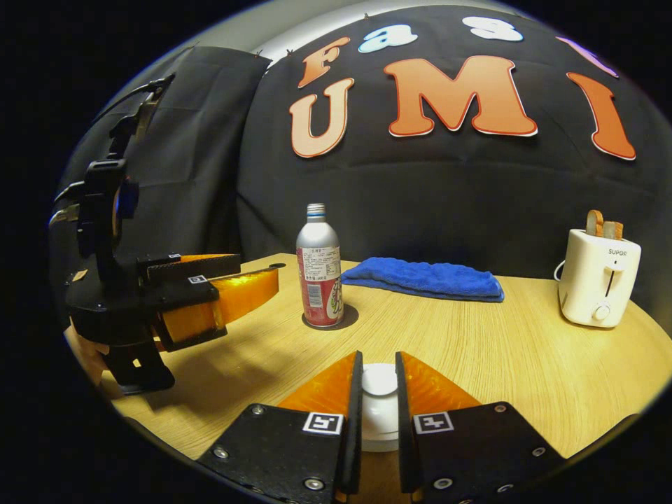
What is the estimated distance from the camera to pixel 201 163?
775mm

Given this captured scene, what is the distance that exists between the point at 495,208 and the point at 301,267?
17.69 inches

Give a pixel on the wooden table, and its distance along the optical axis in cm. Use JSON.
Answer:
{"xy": [486, 350], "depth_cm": 22.0}

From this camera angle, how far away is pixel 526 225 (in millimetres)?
376

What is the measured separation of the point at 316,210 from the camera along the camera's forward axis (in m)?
0.32

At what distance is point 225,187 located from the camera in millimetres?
895

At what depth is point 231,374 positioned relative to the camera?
0.22 m

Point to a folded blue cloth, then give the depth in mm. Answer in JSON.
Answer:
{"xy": [423, 278], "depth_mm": 459}

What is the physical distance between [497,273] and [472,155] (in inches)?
13.61

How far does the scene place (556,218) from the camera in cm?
31.3

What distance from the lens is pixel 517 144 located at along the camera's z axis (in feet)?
1.05

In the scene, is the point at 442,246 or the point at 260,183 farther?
the point at 260,183

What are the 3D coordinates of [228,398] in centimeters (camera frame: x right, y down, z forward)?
(-13.2, 17.9, 17.7)

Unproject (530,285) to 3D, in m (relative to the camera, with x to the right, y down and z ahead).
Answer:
(0.459, 0.092, 0.379)

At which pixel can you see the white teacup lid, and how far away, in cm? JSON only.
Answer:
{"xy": [379, 391], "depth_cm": 9.7}

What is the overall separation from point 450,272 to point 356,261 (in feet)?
1.00

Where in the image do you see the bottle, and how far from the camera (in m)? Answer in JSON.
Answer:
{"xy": [320, 269], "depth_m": 0.314}

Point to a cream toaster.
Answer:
(598,276)

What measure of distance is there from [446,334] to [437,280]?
190 mm

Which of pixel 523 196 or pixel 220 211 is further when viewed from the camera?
pixel 220 211

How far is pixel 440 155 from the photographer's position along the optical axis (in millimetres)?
459

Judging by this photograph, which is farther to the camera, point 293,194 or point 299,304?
point 293,194
